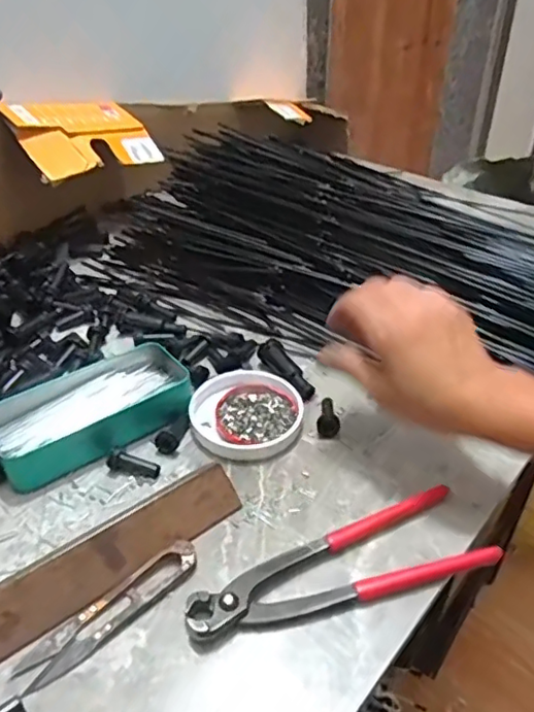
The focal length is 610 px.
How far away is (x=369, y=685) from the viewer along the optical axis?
0.336m

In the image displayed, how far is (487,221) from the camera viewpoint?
78.6 cm

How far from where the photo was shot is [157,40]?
96.1 cm

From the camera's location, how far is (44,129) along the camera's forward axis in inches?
26.53

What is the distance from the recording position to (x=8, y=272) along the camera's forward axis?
2.188 feet

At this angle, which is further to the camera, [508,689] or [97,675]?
[508,689]

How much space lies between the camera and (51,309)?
62.0 centimetres

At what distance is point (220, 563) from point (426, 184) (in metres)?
0.672

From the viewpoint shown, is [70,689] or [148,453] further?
[148,453]

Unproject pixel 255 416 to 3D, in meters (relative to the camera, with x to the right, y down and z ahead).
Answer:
(-0.009, 0.048, 0.482)

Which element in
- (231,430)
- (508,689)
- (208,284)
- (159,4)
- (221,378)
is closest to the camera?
(231,430)

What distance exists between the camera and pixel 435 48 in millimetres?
1806

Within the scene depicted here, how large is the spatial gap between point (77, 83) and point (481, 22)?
1.258 meters

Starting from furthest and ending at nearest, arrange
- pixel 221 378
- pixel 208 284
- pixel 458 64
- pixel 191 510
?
pixel 458 64 → pixel 208 284 → pixel 221 378 → pixel 191 510

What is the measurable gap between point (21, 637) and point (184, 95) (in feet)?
2.907

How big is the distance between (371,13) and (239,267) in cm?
149.5

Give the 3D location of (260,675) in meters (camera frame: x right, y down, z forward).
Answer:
(-0.004, 0.179, 0.335)

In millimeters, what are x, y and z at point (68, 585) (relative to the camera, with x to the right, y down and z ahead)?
(-118, 137, 360)

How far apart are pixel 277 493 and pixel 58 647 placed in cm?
17.1

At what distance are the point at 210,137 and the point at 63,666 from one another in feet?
2.064

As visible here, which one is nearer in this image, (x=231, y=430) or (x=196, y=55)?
(x=231, y=430)

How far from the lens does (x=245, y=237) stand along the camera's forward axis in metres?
0.659

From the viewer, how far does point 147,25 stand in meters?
0.949
